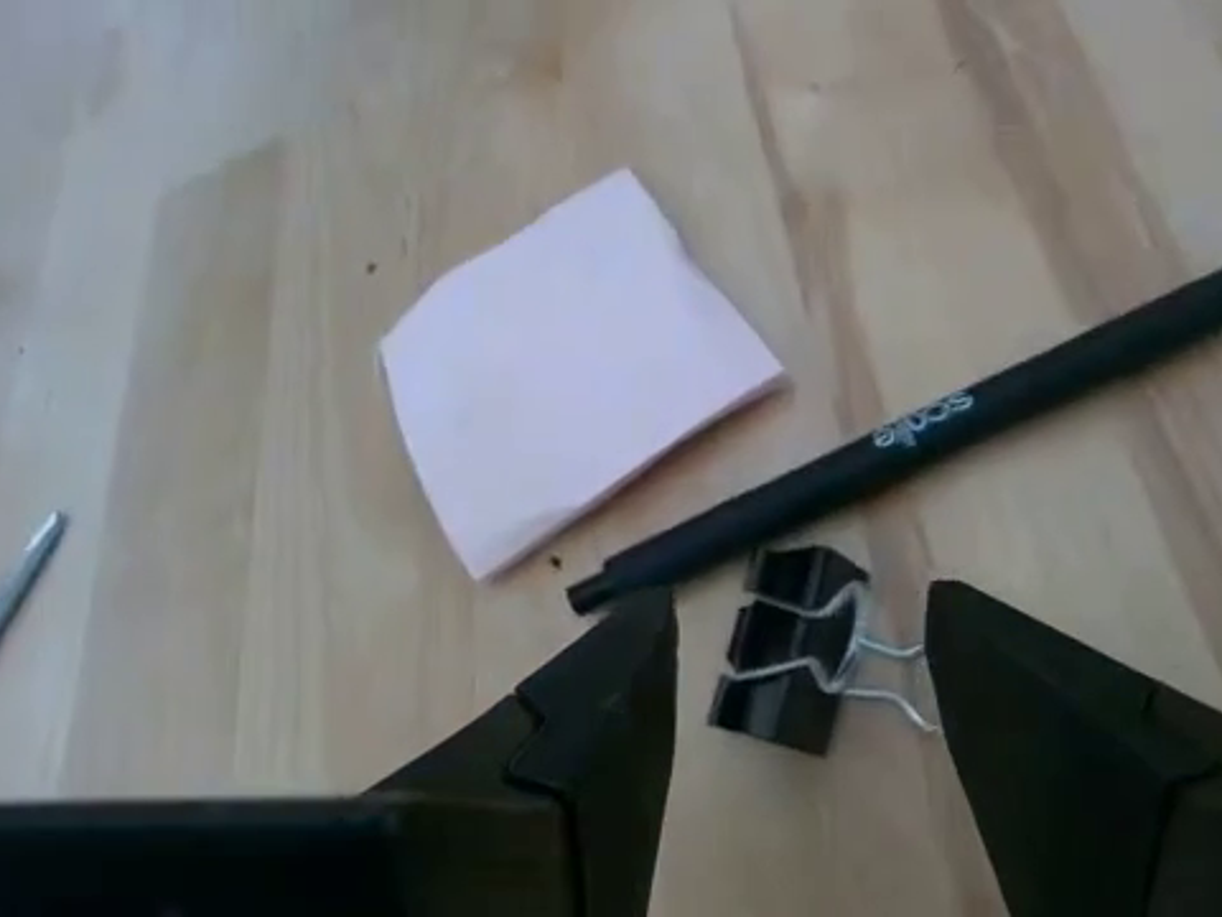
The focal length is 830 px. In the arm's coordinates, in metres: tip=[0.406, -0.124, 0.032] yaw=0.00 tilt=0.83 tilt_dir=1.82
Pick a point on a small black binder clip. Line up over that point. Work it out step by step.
Small black binder clip: pixel (780, 673)
Going straight down, the gripper lands at: (827, 657)
Error right in the image ≈ -0.007 m
Error up in the image ≈ -0.002 m
Image right, in the arm's axes = (cos(yaw), sin(yaw)) = (cos(0.00), sin(0.00)) = (1.000, 0.000)
Image up, in the arm's axes = (-sin(yaw), cos(yaw)) = (0.000, 1.000)
Move = error right · image right + error up · image up = -0.007 · (1.000, 0.000) + (-0.002) · (0.000, 1.000) = (-0.007, -0.002) m
Goal = tip + move = (0.406, -0.124) + (-0.007, -0.002) = (0.399, -0.126) m
Length of the move = √((-0.007)² + (-0.002)²) = 0.007 m
Lined up to begin with (within 0.02 m)? 0.007 < 0.02, so yes
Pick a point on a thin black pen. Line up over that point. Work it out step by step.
Thin black pen: pixel (955, 419)
Going straight down, the gripper lands at: (827, 657)
Error right in the image ≈ 0.026 m
Error up in the image ≈ 0.041 m
Image right, in the arm's axes = (cos(yaw), sin(yaw)) = (cos(0.00), sin(0.00)) = (1.000, 0.000)
Image up, in the arm's axes = (-sin(yaw), cos(yaw)) = (0.000, 1.000)
Move = error right · image right + error up · image up = 0.026 · (1.000, 0.000) + 0.041 · (0.000, 1.000) = (0.026, 0.041) m
Goal = tip + move = (0.406, -0.124) + (0.026, 0.041) = (0.432, -0.083) m
Length of the move = √(0.026² + 0.041²) = 0.049 m
Lined up to begin with (within 0.02 m)? 0.049 ≥ 0.02, so no
